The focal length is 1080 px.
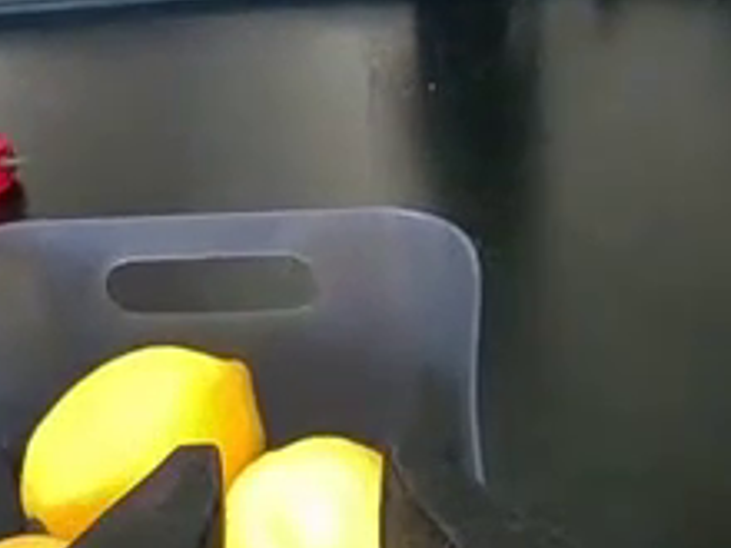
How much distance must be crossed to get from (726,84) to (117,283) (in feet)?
0.986

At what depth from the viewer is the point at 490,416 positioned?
0.331 meters

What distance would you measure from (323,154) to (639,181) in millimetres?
123

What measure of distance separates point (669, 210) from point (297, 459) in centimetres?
21.2

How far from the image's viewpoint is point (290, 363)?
0.984 ft

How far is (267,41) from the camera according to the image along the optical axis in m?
0.535

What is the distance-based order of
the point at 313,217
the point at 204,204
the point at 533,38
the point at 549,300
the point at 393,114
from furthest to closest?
the point at 533,38 → the point at 393,114 → the point at 204,204 → the point at 549,300 → the point at 313,217

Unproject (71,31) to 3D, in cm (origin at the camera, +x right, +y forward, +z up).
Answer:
(-15.6, 55.8, 12.8)

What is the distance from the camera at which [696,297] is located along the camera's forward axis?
0.372 meters

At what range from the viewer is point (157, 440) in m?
0.260

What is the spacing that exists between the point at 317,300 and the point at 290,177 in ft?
0.514

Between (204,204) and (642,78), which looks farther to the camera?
(642,78)

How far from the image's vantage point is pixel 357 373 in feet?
0.995

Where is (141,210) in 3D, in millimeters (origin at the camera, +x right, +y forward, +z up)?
(-90, 424, 25)

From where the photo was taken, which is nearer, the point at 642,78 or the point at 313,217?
the point at 313,217

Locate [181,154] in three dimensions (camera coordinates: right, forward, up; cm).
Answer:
(-8.0, 45.7, 5.1)

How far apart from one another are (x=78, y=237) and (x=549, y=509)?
14.8 cm

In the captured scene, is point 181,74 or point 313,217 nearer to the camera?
point 313,217

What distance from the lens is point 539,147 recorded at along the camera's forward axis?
0.448 metres

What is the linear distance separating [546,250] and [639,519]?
0.396 feet

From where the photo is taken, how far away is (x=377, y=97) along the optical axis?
0.487 m

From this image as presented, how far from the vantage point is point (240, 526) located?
240 mm

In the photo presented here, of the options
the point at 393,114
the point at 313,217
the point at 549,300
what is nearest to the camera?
the point at 313,217
